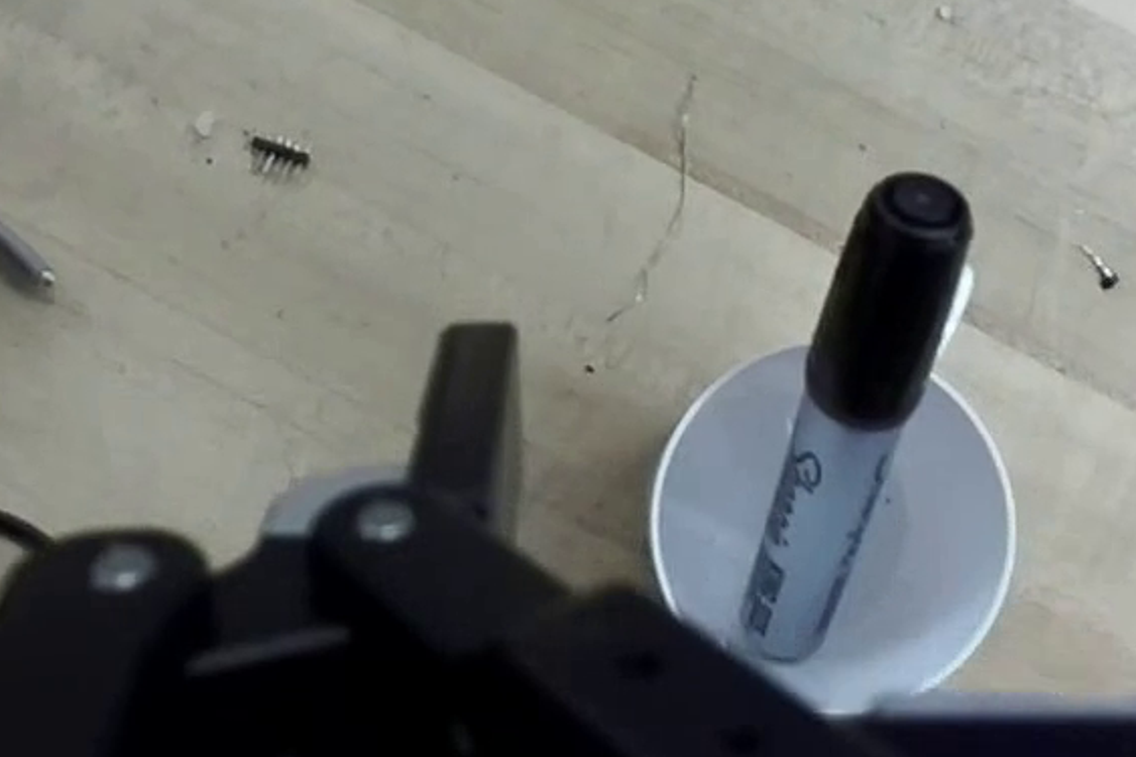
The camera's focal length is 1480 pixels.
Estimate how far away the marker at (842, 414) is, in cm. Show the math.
Real size ~ 1.9 cm
Edges: (802, 400), (899, 434)
Size in the image = sqrt((899 - 802)**2 + (434 - 400)**2) = 103 px
Distance = focal length * real size / size in the image = 1480 * 1.9 / 103 = 27.3 cm
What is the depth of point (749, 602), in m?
0.32
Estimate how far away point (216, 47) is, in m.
0.38
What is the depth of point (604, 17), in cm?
39.1
